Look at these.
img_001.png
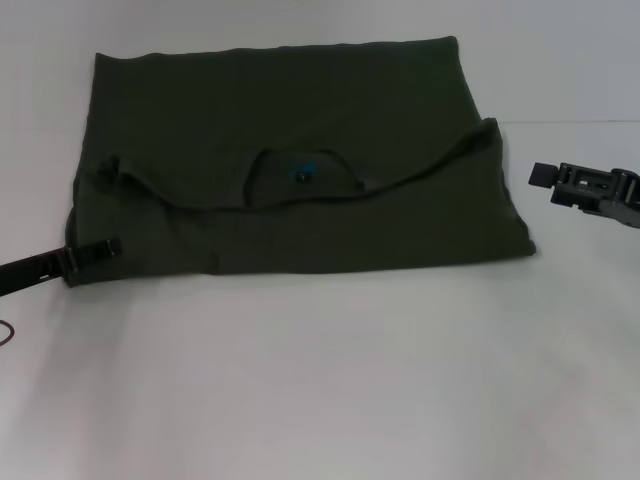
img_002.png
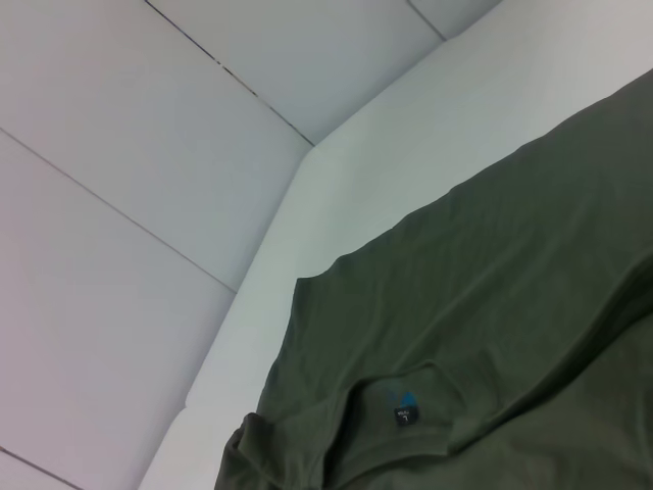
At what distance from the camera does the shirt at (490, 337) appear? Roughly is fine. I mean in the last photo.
0.46 m
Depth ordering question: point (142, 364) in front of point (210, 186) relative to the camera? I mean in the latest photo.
yes
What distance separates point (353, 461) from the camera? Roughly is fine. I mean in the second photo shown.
0.50 m
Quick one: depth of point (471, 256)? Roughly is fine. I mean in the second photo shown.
0.55 m
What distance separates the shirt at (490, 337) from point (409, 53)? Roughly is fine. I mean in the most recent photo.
0.71 m
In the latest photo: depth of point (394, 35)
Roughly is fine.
1.03 m
